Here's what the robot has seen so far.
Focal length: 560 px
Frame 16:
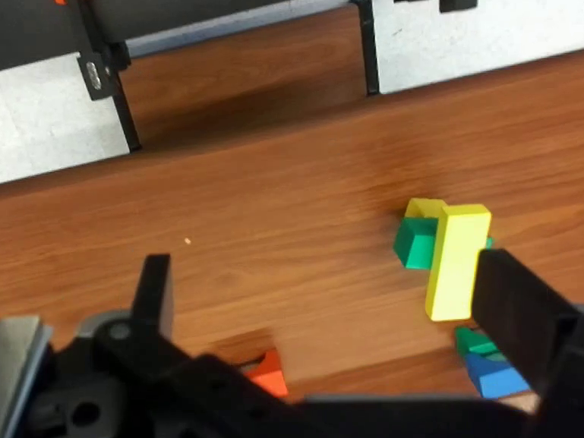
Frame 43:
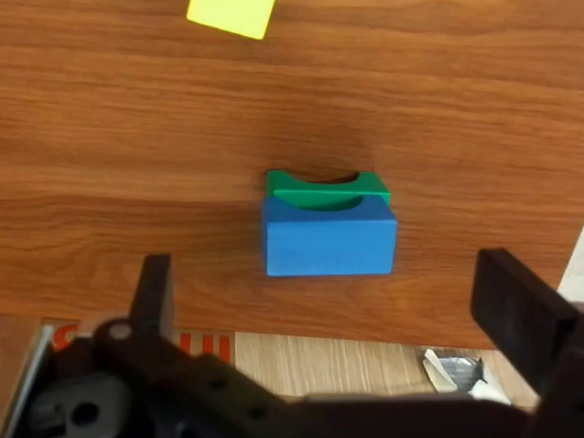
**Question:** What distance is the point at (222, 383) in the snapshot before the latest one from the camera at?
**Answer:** about 9.0 cm

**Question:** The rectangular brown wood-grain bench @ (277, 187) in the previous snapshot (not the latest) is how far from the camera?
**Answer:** about 44.5 cm

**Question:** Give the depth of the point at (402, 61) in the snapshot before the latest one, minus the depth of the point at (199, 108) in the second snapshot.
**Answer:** 97.7 cm

